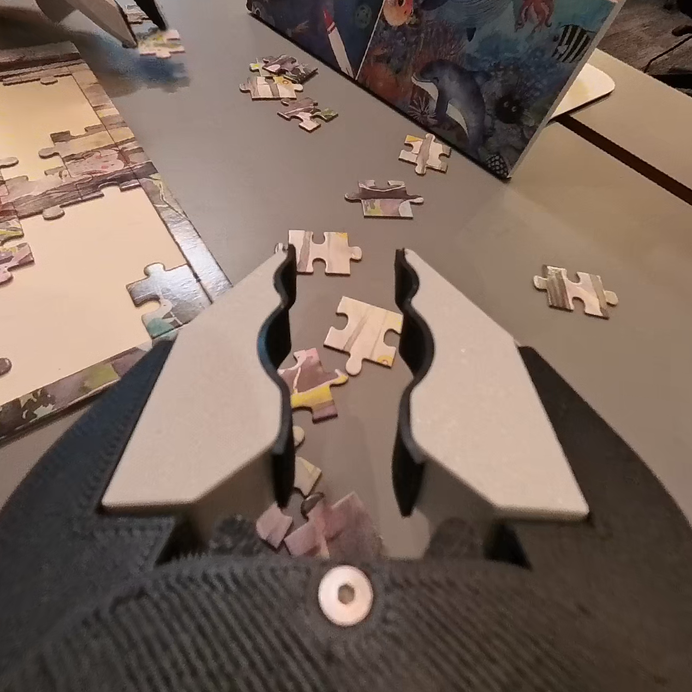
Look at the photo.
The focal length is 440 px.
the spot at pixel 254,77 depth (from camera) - 12.7 inches
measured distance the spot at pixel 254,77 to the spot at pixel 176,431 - 13.4 inches
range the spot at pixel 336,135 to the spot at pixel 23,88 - 8.5 inches
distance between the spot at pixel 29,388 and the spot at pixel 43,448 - 1.1 inches
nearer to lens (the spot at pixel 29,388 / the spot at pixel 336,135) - the spot at pixel 29,388
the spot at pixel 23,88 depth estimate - 11.0 inches
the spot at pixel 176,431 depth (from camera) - 3.0 inches
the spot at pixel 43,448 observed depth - 6.8 inches
